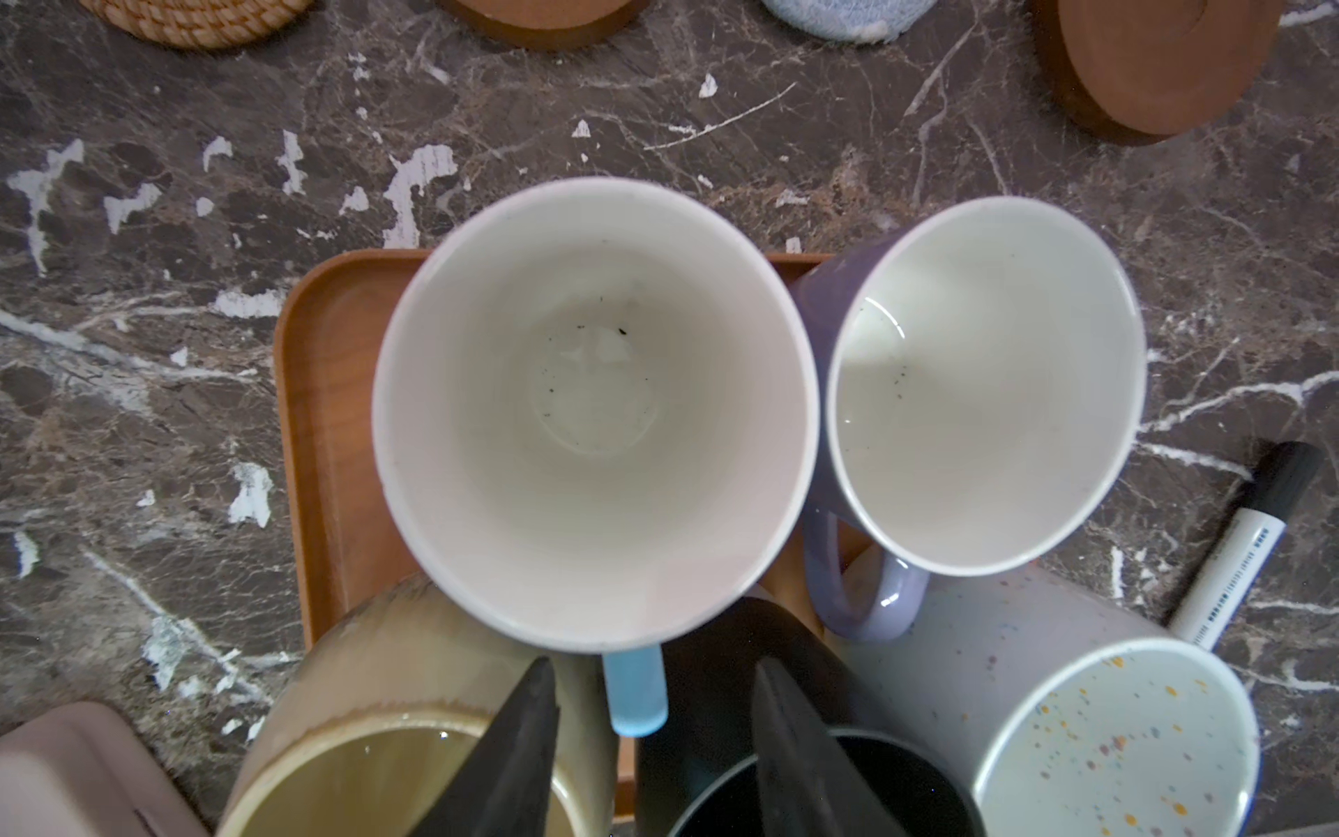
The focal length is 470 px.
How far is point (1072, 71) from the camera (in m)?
0.19
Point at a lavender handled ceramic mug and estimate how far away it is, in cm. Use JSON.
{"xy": [973, 323], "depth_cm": 14.7}
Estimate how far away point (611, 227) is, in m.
0.09
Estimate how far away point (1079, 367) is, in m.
0.13
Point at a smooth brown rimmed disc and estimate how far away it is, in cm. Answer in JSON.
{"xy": [551, 27], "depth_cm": 16.4}
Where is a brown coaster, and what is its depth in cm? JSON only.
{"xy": [1151, 65], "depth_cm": 19.6}
